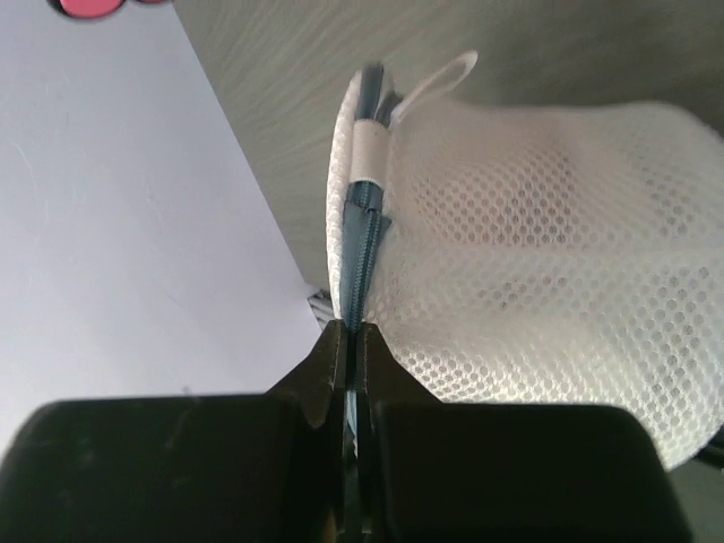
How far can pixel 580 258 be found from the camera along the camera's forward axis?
14.9cm

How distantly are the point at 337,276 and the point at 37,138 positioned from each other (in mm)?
703

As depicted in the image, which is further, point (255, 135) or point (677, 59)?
point (255, 135)

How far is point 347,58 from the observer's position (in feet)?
1.242

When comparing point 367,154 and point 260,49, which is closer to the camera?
point 367,154

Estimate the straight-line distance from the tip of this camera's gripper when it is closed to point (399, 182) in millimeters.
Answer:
54

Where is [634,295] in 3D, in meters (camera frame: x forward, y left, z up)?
(0.145, -0.090, -0.008)

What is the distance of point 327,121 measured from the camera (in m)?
0.461

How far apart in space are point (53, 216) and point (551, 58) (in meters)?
0.705

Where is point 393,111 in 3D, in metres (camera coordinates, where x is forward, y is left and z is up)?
(0.156, -0.010, 0.056)

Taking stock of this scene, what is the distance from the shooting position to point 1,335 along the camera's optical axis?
64.1 cm

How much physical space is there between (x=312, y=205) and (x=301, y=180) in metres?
0.037

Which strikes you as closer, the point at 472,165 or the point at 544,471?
the point at 544,471

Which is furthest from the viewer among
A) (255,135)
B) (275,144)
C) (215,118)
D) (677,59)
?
(215,118)

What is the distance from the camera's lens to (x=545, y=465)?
0.032 m

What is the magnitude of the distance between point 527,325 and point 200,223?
69.5cm

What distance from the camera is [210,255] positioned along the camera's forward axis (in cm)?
76.6

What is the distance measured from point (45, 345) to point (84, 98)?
377 millimetres

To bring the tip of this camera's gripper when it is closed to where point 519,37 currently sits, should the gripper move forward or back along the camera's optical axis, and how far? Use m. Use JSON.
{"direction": "forward", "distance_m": 0.091}

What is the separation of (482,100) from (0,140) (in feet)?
2.231

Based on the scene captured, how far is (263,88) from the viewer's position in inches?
21.94

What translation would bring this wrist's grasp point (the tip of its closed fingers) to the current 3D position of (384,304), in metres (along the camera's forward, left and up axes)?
(0.004, -0.010, 0.006)

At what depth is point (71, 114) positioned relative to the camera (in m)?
0.651

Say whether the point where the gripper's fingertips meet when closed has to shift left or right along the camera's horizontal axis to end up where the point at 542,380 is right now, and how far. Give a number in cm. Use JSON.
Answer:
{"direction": "right", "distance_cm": 6.2}

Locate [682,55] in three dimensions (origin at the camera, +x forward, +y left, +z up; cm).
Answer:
(18.5, -13.5, 9.1)

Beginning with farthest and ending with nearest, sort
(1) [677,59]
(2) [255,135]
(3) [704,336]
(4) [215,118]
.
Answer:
(4) [215,118] > (2) [255,135] > (1) [677,59] > (3) [704,336]

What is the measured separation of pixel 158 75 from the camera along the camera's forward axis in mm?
698
